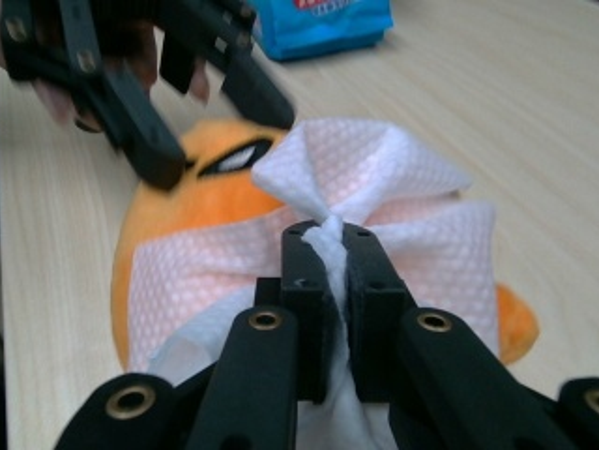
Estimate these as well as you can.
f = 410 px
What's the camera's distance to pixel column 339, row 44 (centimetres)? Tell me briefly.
It's roughly 35.9 cm from the lens.

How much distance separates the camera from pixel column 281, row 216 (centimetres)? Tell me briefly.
Roughly 12.6 cm from the viewpoint.

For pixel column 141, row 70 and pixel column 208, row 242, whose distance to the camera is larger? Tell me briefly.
Pixel column 141, row 70, it's more distant.

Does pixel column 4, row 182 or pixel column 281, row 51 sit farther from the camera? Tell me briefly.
Pixel column 281, row 51 is further.

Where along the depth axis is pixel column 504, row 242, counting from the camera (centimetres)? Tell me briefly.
It's 23.1 cm away.

